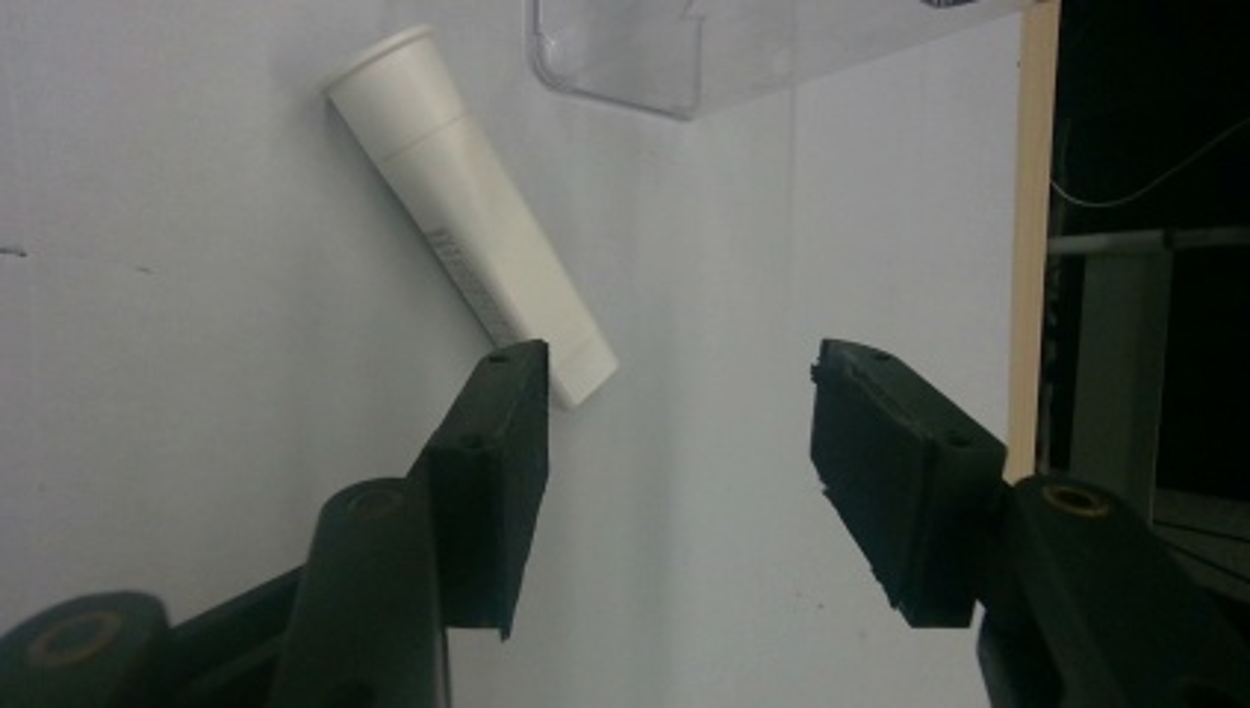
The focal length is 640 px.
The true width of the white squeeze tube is 2.1 cm.
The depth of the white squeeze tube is 12.4 cm.
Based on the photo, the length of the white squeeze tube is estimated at 8.5 cm.
